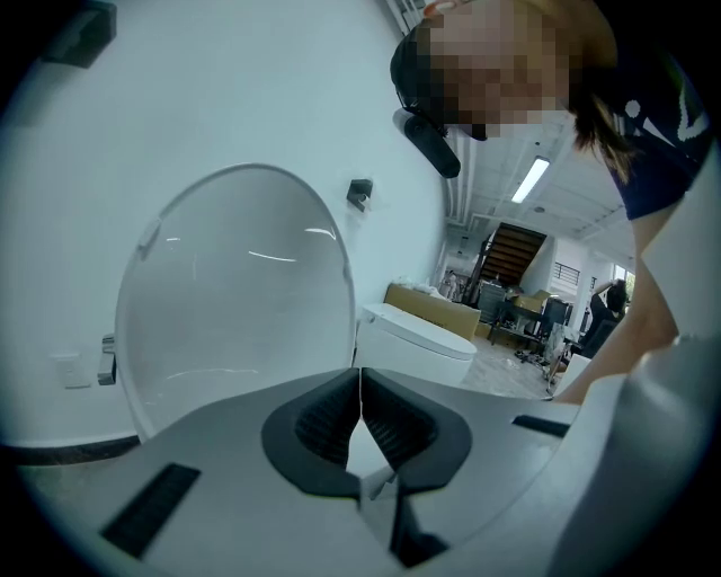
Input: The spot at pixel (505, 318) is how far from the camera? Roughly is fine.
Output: 3.02m
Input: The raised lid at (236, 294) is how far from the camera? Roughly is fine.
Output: 0.19m
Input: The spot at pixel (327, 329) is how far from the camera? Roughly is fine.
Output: 0.32m
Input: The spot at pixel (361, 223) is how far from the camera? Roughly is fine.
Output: 0.97m
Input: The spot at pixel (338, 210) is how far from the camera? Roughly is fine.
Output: 0.78m
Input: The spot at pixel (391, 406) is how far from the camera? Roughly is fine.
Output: 0.07m
